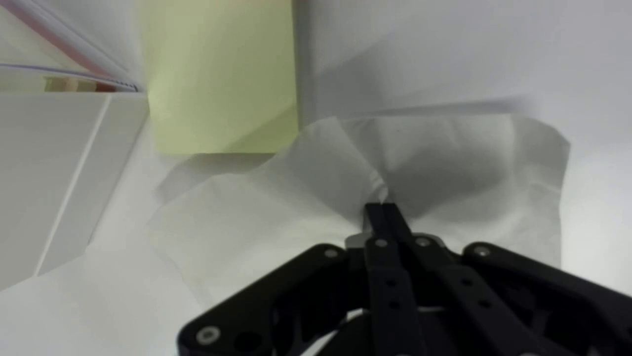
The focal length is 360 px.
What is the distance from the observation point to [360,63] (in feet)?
0.52

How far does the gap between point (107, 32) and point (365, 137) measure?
0.14 m

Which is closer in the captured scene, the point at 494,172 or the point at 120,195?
the point at 494,172

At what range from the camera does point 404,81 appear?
0.508 ft

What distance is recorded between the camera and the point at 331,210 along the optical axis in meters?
0.17

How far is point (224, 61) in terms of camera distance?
0.16 metres

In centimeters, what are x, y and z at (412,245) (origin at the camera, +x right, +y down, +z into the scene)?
(3.3, 2.3, 12.7)

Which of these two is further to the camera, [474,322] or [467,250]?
[467,250]

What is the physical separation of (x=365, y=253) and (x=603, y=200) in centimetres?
10.4

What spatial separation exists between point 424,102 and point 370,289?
92mm

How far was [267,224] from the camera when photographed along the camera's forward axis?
6.91 inches

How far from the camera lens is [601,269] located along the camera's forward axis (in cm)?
15.3

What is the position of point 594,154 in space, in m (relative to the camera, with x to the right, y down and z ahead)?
(0.109, -0.010, 0.143)

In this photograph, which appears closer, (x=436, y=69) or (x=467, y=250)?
(x=467, y=250)

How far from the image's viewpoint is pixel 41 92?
0.13m

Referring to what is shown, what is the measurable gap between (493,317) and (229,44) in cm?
14.4

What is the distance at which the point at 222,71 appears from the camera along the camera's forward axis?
165 millimetres

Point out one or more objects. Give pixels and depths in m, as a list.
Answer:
- white napkin (459,149): 0.156 m
